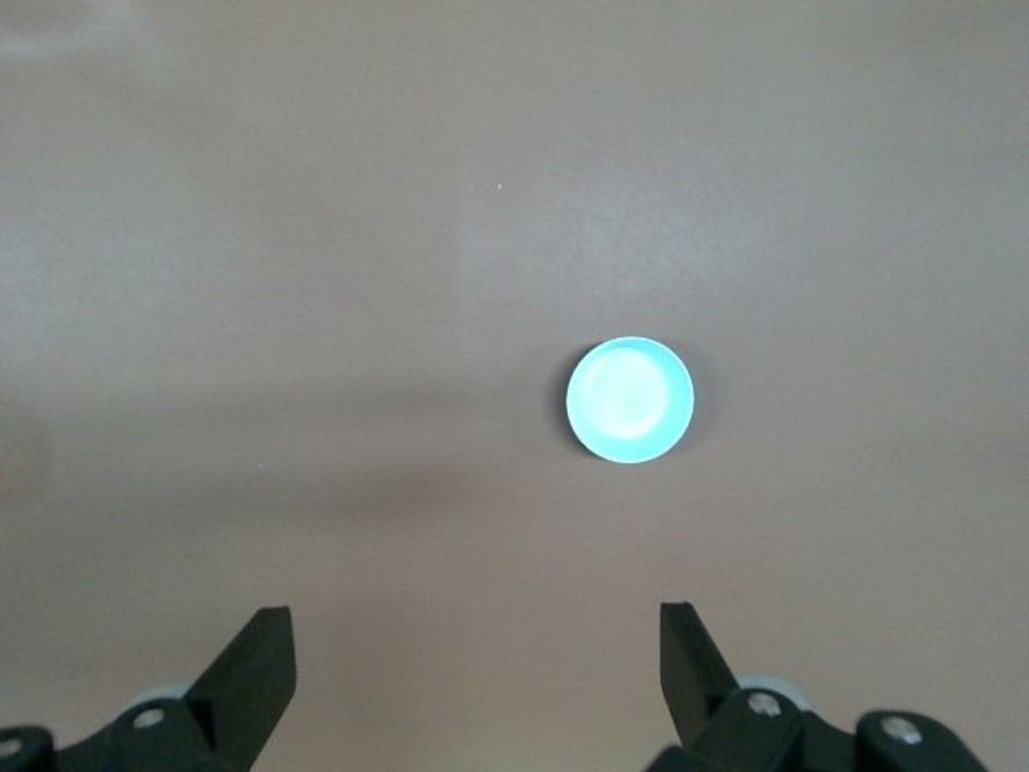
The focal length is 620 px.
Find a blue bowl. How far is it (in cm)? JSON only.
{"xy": [631, 401], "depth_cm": 62.5}
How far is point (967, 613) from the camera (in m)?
0.658
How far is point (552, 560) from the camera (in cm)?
65.6
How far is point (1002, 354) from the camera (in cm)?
62.0
